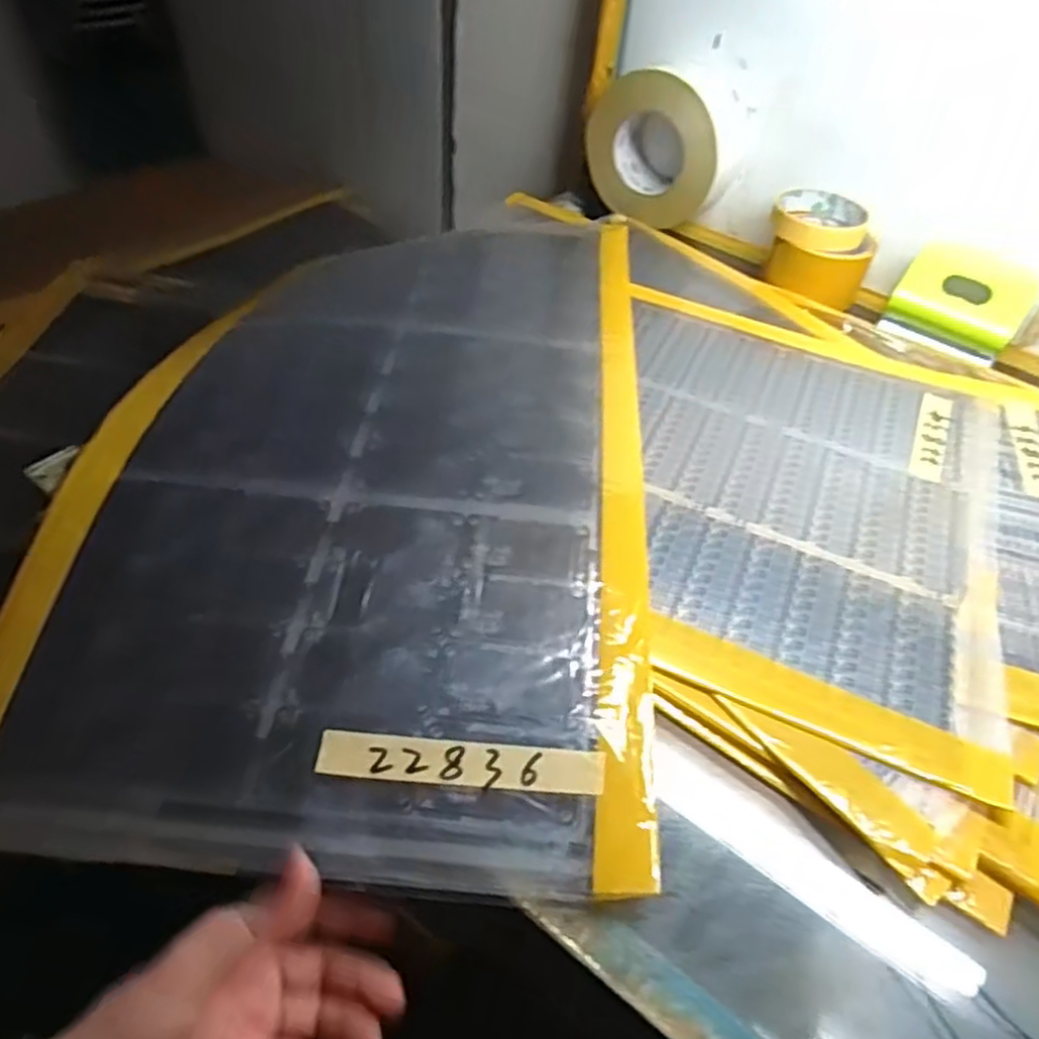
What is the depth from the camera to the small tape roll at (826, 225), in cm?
63.1
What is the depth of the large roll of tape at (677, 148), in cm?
70.5
